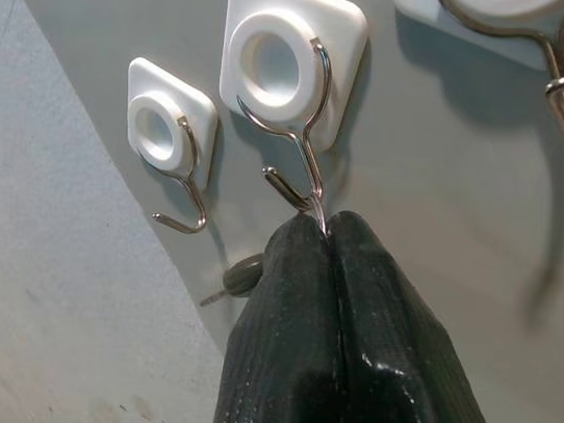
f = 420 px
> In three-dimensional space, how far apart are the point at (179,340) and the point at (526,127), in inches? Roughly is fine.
8 inches
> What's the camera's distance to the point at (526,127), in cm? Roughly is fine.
9 centimetres
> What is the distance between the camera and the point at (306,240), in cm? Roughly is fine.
8 centimetres
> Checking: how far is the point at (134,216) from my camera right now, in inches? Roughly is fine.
8 inches
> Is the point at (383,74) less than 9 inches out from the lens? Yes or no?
Yes
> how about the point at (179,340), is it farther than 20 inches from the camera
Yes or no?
No
